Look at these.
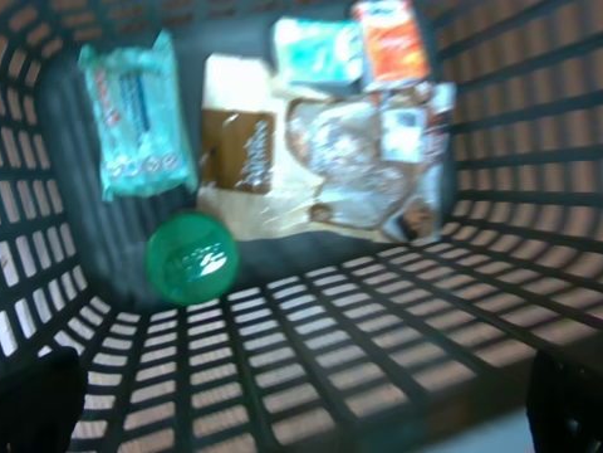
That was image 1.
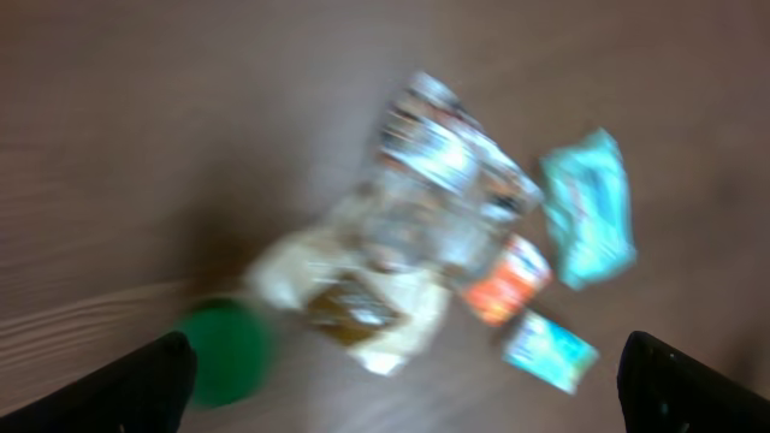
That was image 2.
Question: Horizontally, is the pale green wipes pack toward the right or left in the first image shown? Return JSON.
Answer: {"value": "left"}

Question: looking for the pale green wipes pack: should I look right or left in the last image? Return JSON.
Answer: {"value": "right"}

